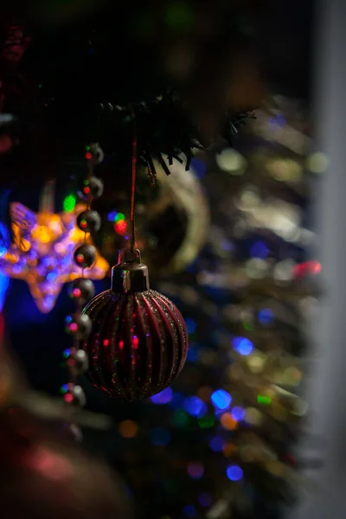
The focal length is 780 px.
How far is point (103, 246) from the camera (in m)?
0.538
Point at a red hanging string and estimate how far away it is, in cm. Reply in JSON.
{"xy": [133, 194], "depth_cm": 42.0}
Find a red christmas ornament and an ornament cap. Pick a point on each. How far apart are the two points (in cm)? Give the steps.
Red christmas ornament: pixel (133, 335), depth ≈ 40.2 cm
Ornament cap: pixel (130, 273), depth ≈ 41.7 cm
Difference in the image plane ≈ 3.2 cm
Depth difference = 41.7 - 40.2 = 1.5 cm
Total distance = √(difference in the image plane² + depth difference²) = √(3.2² + 1.5²) = 3.5 cm
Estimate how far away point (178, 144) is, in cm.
40.6
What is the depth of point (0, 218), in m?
0.466
